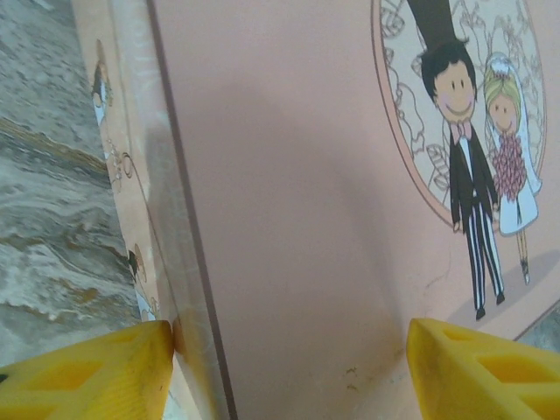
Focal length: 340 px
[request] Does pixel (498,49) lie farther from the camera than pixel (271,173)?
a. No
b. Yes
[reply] b
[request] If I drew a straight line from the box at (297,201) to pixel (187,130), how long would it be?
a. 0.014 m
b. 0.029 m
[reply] b
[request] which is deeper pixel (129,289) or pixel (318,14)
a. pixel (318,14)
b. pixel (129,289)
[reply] b
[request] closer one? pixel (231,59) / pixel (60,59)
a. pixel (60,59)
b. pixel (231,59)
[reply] b
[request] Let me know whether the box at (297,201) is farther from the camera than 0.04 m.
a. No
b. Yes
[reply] b
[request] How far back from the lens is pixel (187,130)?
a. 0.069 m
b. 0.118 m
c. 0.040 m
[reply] a
